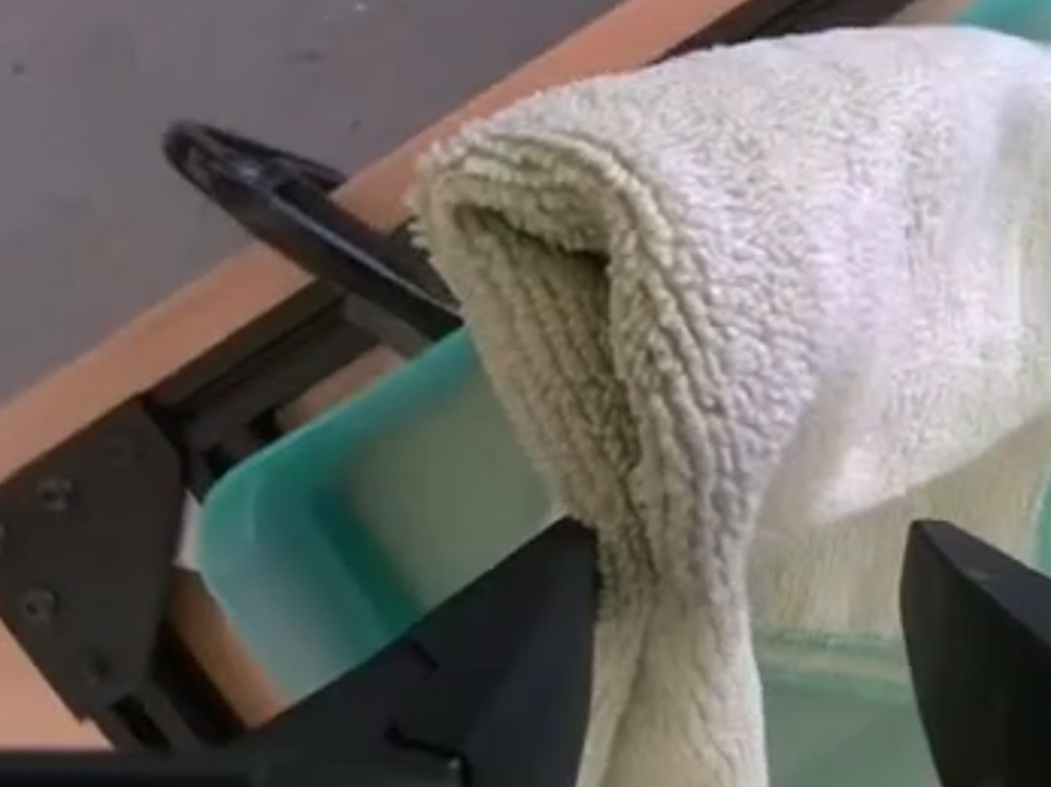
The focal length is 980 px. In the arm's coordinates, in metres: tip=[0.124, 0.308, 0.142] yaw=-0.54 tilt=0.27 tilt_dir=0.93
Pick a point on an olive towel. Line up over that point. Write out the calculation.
Olive towel: at (816, 358)
Where the gripper would land: (762, 568)
Gap right in the picture ≈ 0.007 m
Gap up in the picture ≈ 0.023 m
Picture right, in the arm's axes = (cos(yaw), sin(yaw)) = (cos(-0.54), sin(-0.54)) = (0.858, -0.514)
Picture up, in the arm's axes = (-sin(yaw), cos(yaw)) = (0.514, 0.858)
Move = gap right · picture right + gap up · picture up = 0.007 · (0.858, -0.514) + 0.023 · (0.514, 0.858) = (0.018, 0.016) m
Goal = tip + move = (0.124, 0.308) + (0.018, 0.016) = (0.142, 0.324) m
Length of the move = √(0.018² + 0.016²) = 0.024 m
Lined up to begin with (within 0.02 m)? 0.024 ≥ 0.02, so no
